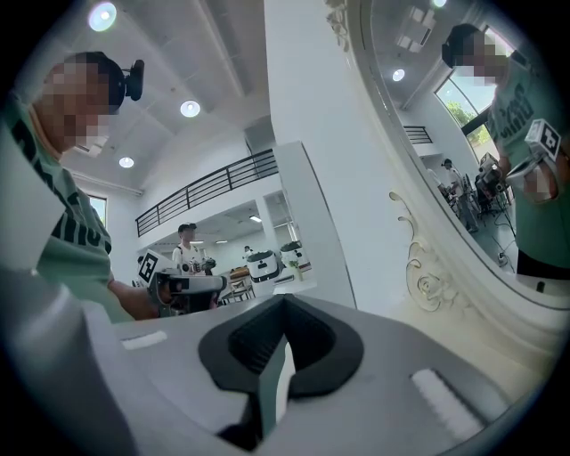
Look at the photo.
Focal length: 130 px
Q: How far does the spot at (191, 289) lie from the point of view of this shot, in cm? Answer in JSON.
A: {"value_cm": 18.3}
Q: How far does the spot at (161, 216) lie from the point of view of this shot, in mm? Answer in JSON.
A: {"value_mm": 3579}
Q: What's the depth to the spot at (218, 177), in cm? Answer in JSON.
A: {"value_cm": 343.5}
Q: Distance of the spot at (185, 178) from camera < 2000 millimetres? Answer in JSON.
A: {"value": false}
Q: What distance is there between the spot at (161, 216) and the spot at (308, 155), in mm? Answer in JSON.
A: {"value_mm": 5054}
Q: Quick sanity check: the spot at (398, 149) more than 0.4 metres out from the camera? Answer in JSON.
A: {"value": false}
